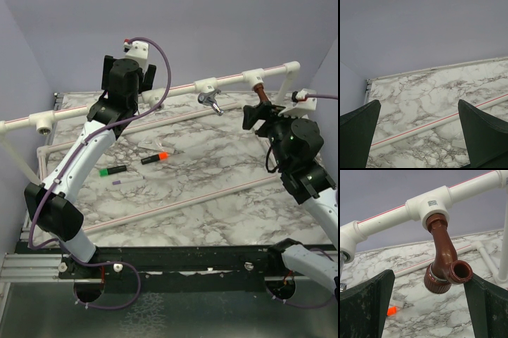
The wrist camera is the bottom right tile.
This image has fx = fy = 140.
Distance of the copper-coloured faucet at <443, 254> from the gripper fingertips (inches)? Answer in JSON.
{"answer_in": 1.1}
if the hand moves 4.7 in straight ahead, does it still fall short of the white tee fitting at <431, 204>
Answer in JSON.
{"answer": false}
